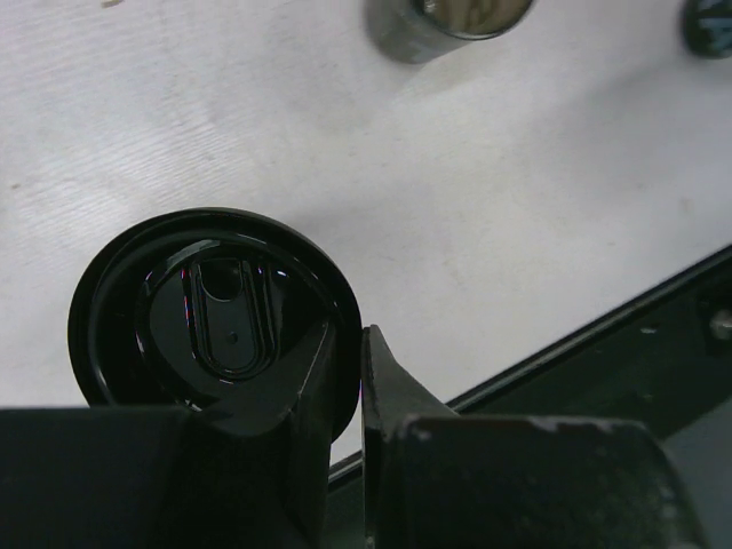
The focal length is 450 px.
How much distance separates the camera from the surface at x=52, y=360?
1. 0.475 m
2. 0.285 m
2.
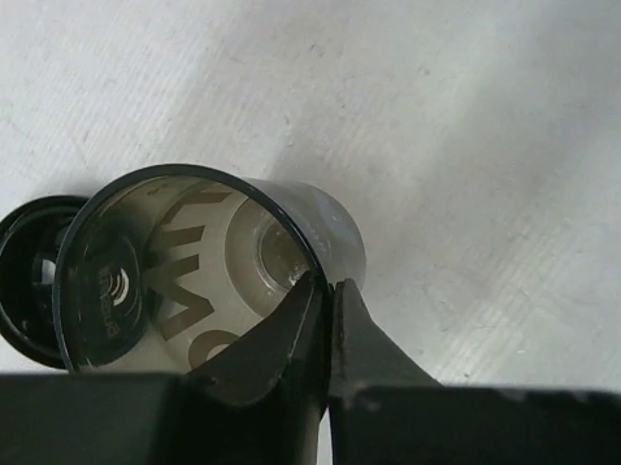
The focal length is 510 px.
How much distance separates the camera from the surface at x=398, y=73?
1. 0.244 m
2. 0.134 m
1.
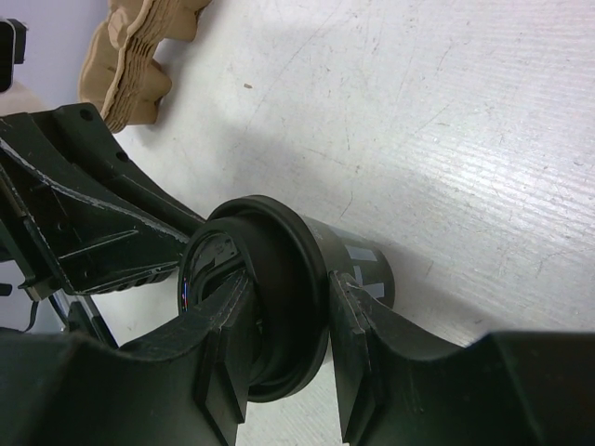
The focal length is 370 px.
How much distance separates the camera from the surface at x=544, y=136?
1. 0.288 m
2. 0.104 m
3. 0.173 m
3.
